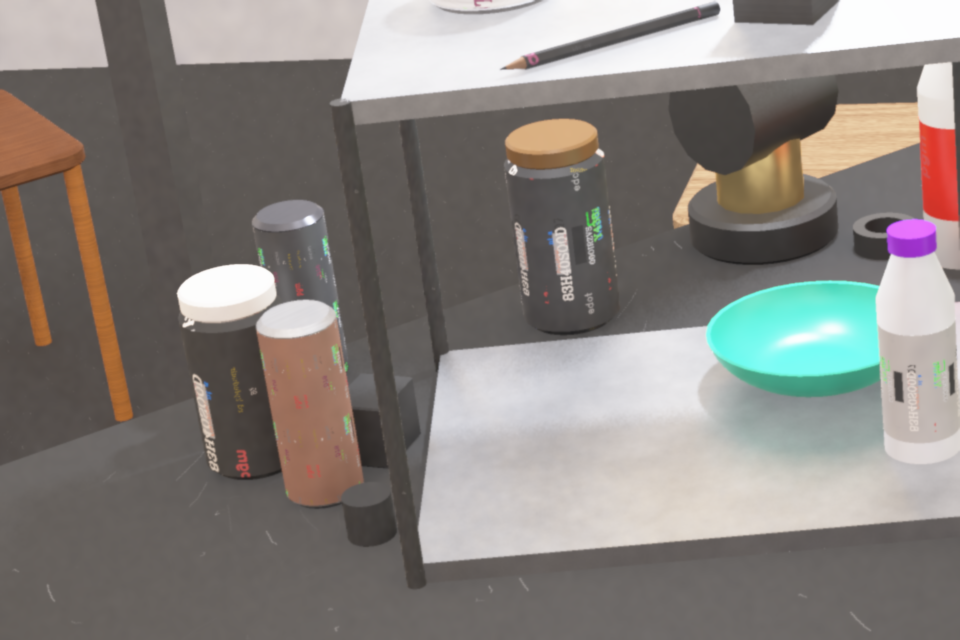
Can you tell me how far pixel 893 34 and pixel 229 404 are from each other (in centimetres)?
53.4

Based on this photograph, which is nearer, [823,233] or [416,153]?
[416,153]

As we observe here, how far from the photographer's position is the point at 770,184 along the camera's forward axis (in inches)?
72.21

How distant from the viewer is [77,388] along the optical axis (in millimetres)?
3836

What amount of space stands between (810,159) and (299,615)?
5.882ft

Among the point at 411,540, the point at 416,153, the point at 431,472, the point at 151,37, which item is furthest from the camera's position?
the point at 151,37

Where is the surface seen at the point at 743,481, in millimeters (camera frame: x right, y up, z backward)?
(170, -104, -1498)

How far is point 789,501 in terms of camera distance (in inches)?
57.78

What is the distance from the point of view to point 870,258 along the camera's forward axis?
1823mm

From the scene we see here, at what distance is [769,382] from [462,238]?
8.765ft

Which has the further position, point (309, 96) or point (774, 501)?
point (309, 96)

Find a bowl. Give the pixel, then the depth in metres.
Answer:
[801,338], 1.663 metres

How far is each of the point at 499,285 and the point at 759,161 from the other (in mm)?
2186

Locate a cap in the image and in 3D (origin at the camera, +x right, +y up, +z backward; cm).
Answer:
(369,514), at (-7.1, -12.5, -150.1)

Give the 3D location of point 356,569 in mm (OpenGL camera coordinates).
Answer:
(-79, -159, -1487)

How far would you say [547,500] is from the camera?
1508 mm

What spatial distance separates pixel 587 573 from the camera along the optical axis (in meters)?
1.447

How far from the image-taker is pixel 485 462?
1566mm

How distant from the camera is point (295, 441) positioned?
154.3 centimetres
